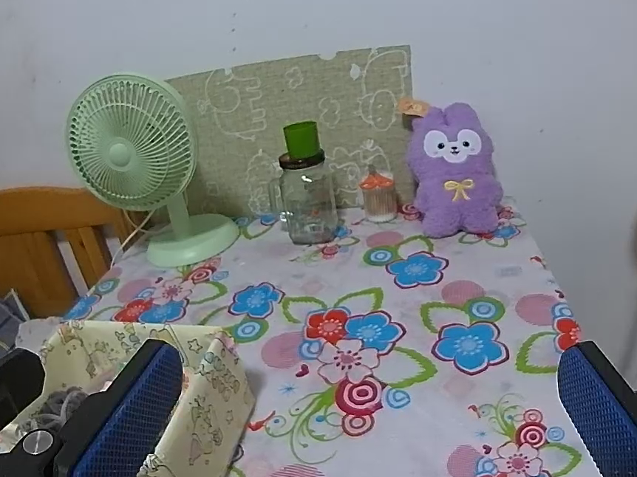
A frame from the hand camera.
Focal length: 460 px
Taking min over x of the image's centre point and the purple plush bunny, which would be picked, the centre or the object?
the centre
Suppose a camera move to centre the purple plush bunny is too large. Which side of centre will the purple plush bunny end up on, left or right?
left
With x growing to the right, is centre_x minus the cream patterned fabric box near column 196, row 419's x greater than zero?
yes
